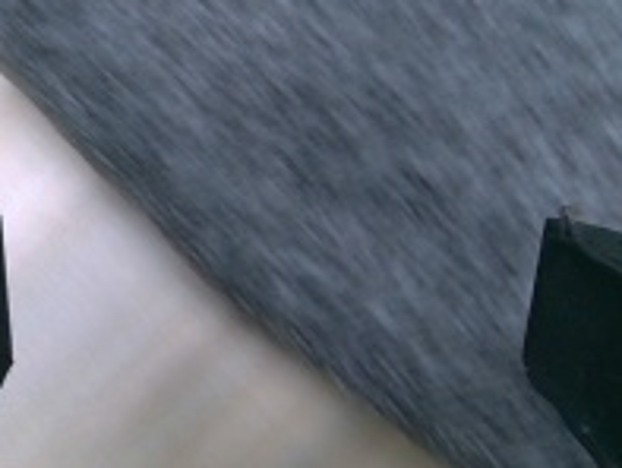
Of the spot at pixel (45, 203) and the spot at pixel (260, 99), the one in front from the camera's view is the spot at pixel (260, 99).
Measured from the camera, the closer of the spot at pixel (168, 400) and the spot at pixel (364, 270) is the spot at pixel (364, 270).
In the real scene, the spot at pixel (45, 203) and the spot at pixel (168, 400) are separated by 50 mm, point to point.
